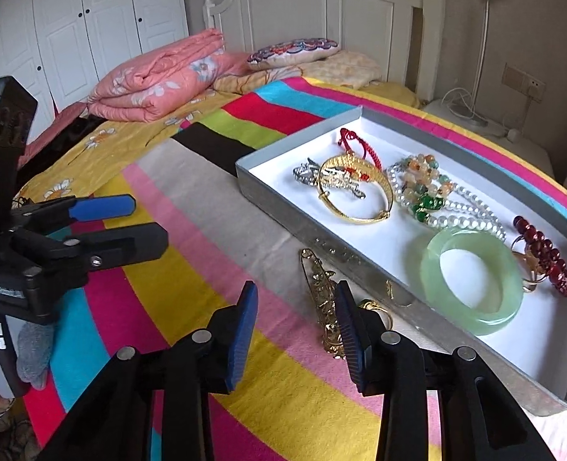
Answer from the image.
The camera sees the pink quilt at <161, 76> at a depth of 0.77 m.
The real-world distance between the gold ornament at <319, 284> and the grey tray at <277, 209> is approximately 0.06 m.
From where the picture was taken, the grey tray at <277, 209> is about 0.17 m away.
